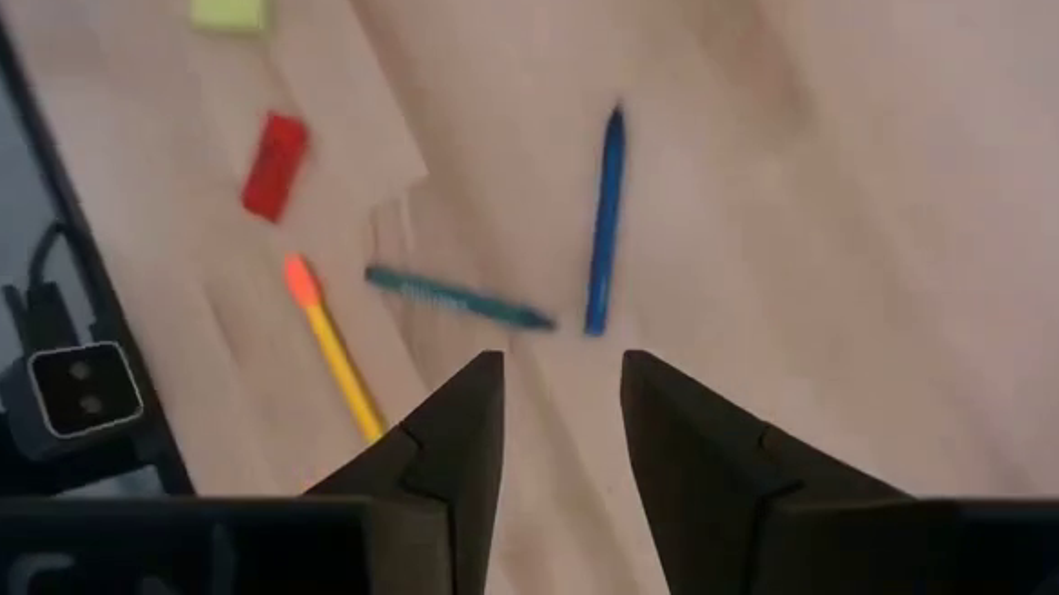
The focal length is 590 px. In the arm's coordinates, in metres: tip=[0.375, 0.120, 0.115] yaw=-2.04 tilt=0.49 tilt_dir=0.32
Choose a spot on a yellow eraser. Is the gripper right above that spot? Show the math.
Yellow eraser: at (229, 8)
Spot straight below the gripper: (658, 314)
Offset right in the image ≈ -0.201 m
Offset up in the image ≈ 0.142 m
Image right, in the arm's axes = (cos(yaw), sin(yaw)) = (cos(-2.04), sin(-2.04)) = (-0.452, -0.892)
Image up, in the arm's axes = (-sin(yaw), cos(yaw)) = (0.892, -0.452)
Move = offset right × image right + offset up × image up = -0.201 × (-0.452, -0.892) + 0.142 × (0.892, -0.452) = (0.218, 0.115) m
New position = tip + move = (0.375, 0.120) + (0.218, 0.115) = (0.593, 0.235) m
Length of the move = √(0.218² + 0.115²) = 0.246 m
Lined up (within 0.02 m)? 0.246 ≥ 0.02, so no
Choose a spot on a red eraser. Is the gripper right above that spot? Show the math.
Red eraser: at (274, 164)
Spot straight below the gripper: (658, 314)
Offset right in the image ≈ -0.174 m
Offset up in the image ≈ 0.065 m
Image right, in the arm's axes = (cos(yaw), sin(yaw)) = (cos(-2.04), sin(-2.04)) = (-0.452, -0.892)
Image up, in the arm's axes = (-sin(yaw), cos(yaw)) = (0.892, -0.452)
Move = offset right × image right + offset up × image up = -0.174 × (-0.452, -0.892) + 0.065 × (0.892, -0.452) = (0.137, 0.126) m
New position = tip + move = (0.375, 0.120) + (0.137, 0.126) = (0.512, 0.246) m
Length of the move = √(0.137² + 0.126²) = 0.186 m
Lined up (within 0.02 m)? 0.186 ≥ 0.02, so no
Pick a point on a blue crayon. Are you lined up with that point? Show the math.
Blue crayon: at (602, 216)
Spot straight below the gripper: (658, 314)
Offset right in the image ≈ -0.020 m
Offset up in the image ≈ 0.037 m
Image right, in the arm's axes = (cos(yaw), sin(yaw)) = (cos(-2.04), sin(-2.04)) = (-0.452, -0.892)
Image up, in the arm's axes = (-sin(yaw), cos(yaw)) = (0.892, -0.452)
Move = offset right × image right + offset up × image up = -0.020 × (-0.452, -0.892) + 0.037 × (0.892, -0.452) = (0.042, 0.001) m
New position = tip + move = (0.375, 0.120) + (0.042, 0.001) = (0.417, 0.121) m
Length of the move = √(0.042² + 0.001²) = 0.042 m
Lined up (within 0.02 m)? 0.042 ≥ 0.02, so no
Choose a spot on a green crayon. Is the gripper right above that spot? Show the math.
Green crayon: at (457, 298)
Spot straight below the gripper: (658, 314)
Offset right in the image ≈ -0.082 m
Offset up in the image ≈ 0.004 m
Image right, in the arm's axes = (cos(yaw), sin(yaw)) = (cos(-2.04), sin(-2.04)) = (-0.452, -0.892)
Image up, in the arm's axes = (-sin(yaw), cos(yaw)) = (0.892, -0.452)
Move = offset right × image right + offset up × image up = -0.082 × (-0.452, -0.892) + 0.004 × (0.892, -0.452) = (0.041, 0.071) m
New position = tip + move = (0.375, 0.120) + (0.041, 0.071) = (0.416, 0.191) m
Length of the move = √(0.041² + 0.071²) = 0.082 m
Lined up (within 0.02 m)? 0.082 ≥ 0.02, so no
